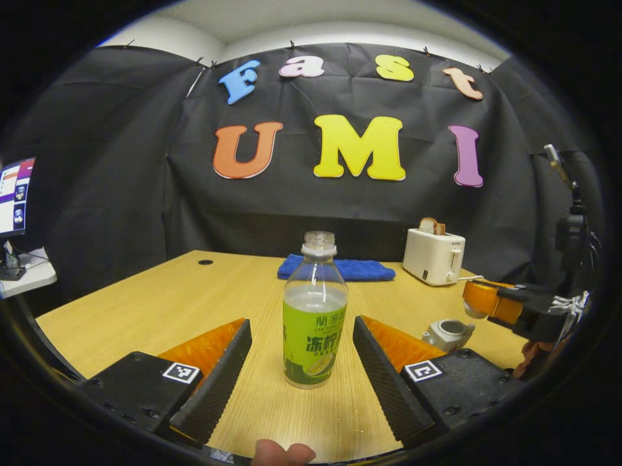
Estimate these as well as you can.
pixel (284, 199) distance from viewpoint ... 713 millimeters
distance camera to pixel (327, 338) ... 154 millimeters
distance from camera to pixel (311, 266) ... 161 millimeters
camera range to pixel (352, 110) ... 663 millimeters
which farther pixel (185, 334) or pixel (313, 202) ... pixel (313, 202)
